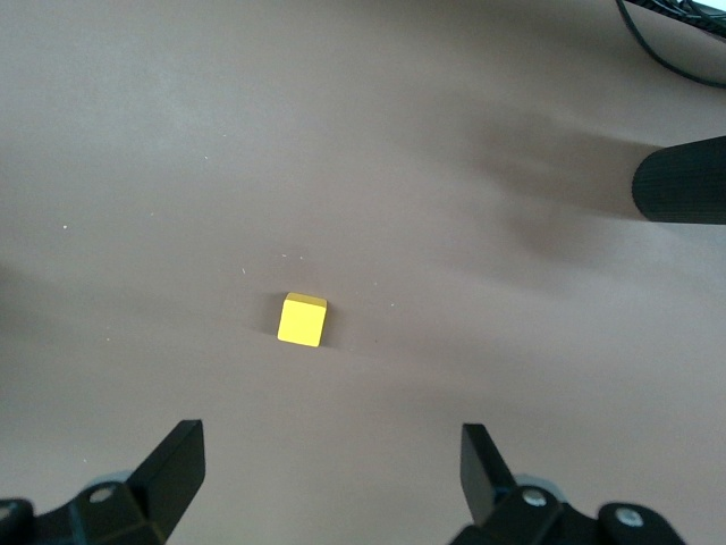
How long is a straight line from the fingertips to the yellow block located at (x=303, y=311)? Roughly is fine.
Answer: ~36 centimetres
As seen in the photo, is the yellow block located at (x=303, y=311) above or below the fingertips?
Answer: above
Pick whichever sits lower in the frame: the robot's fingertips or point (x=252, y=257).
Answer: the robot's fingertips
